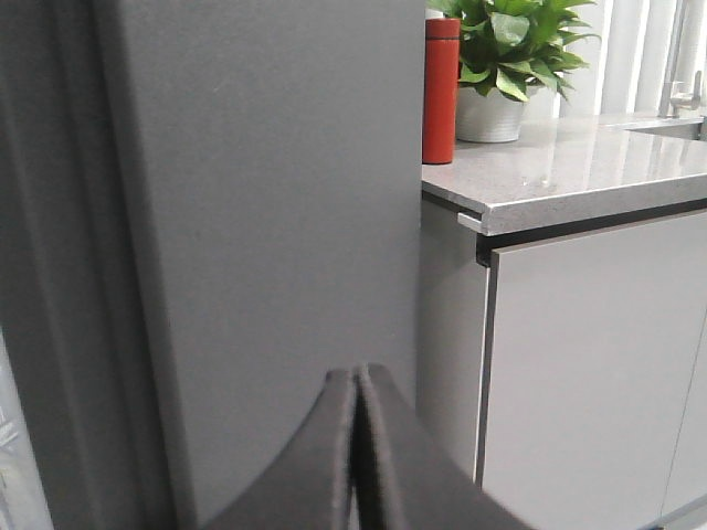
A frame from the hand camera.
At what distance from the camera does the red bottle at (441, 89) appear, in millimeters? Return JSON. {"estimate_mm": 940}
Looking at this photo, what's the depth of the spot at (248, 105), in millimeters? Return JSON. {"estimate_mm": 528}
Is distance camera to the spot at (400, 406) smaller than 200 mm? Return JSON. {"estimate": true}
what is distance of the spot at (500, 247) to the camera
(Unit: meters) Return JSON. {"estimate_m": 0.831}
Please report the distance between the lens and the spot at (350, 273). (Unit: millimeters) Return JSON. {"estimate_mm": 677}
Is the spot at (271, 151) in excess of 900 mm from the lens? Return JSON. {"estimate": false}
